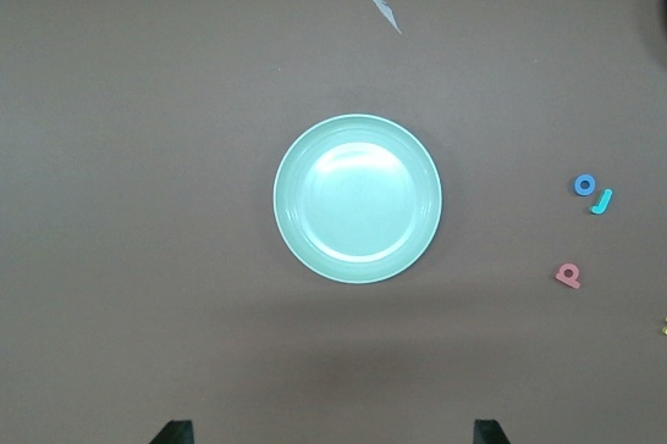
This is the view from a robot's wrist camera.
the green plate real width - 20 cm.
